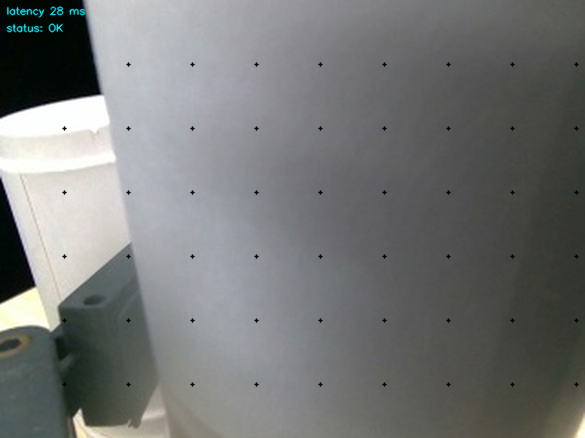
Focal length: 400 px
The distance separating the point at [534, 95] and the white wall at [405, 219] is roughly 0.017m.
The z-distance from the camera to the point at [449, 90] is 0.037m.
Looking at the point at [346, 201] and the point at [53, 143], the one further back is the point at [53, 143].
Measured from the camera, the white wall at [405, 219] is 0.043m away.
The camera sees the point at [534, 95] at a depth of 0.036m.
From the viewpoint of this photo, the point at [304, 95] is 0.040m away.
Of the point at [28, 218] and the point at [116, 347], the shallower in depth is the point at [116, 347].
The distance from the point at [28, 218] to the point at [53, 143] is 0.027m.
